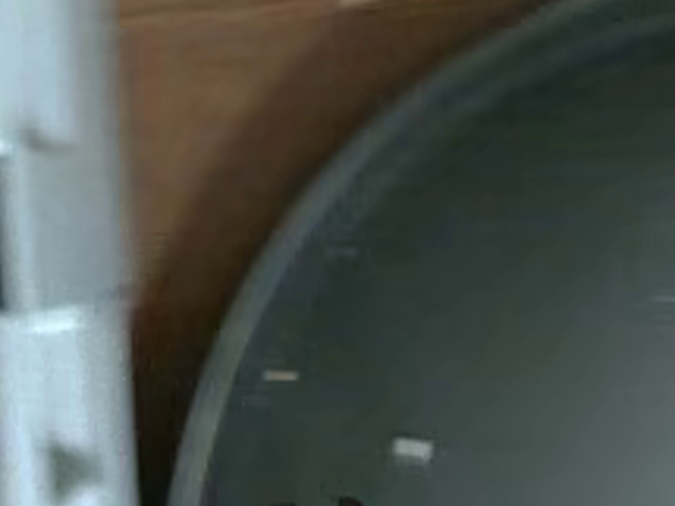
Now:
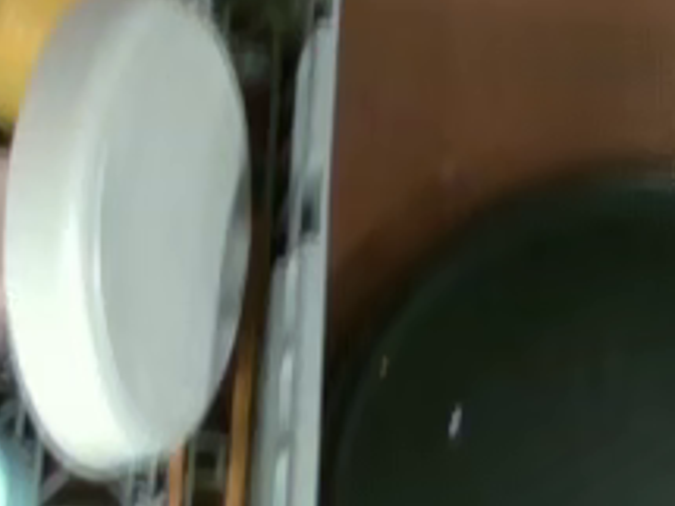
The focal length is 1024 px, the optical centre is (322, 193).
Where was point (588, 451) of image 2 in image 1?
[645, 447]
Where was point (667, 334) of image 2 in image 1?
out of view
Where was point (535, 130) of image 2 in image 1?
out of view
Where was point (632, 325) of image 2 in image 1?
out of view
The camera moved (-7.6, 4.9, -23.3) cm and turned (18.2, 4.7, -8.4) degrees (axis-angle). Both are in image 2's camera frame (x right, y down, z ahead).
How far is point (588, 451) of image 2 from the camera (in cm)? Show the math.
Match in image 1: (645, 447)
Lens distortion: small
Without the rotation = (645, 447) rotated by (-18.2, -4.7, 8.4) degrees = (525, 872)
Parallax in y = 872 - 451 = 421 px
Pixels from centre = 872 - 193 = 679 px
Depth = (focal length * move down - pixels from centre * move ahead) / parallax = (1024 * 4.9 - 679 * (-23.3)) / 421 = (5017.6 - (-15820.7)) / 421 = 20838.3 / 421 = 49.5 cm
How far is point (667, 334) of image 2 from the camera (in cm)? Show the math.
Match in image 1: out of view, so can't triangulate
Depth: about 52.0 cm
